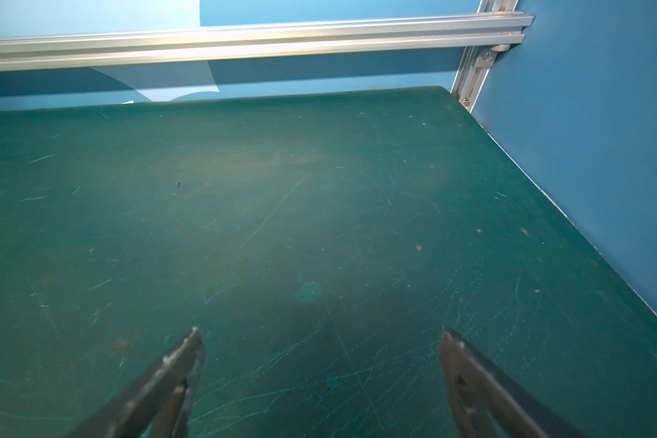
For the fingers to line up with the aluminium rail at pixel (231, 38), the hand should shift 0.12 metres to the left.
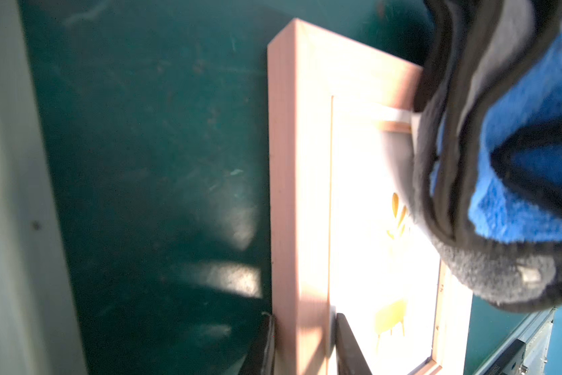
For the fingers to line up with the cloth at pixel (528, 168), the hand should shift 0.10 metres to the right.
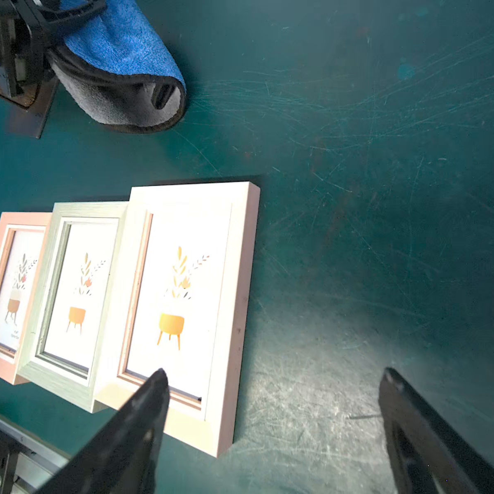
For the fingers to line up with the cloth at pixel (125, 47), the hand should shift 0.13 metres to the left.
